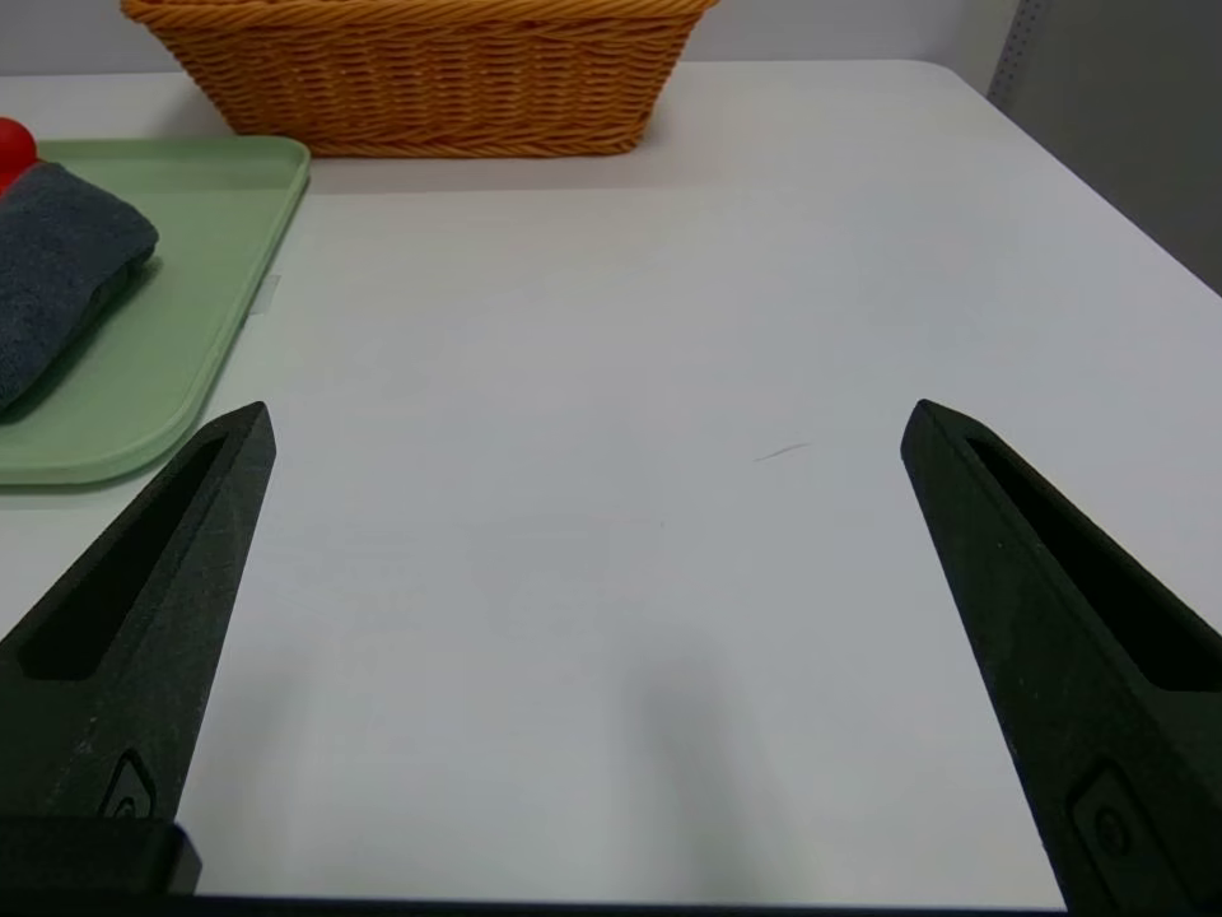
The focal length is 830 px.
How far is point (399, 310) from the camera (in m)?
0.34
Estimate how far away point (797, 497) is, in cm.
25.3
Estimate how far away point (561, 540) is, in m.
0.24
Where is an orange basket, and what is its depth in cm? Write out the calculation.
Position in the image: (374, 78)
Edges: (192, 78), (666, 78)
Apparent size = 666 − 192 = 474 px
Physical size ≈ 23.9 cm
Distance = focal length × physical size ÷ apparent size = 830 × 23.9 ÷ 474 = 41.9 cm
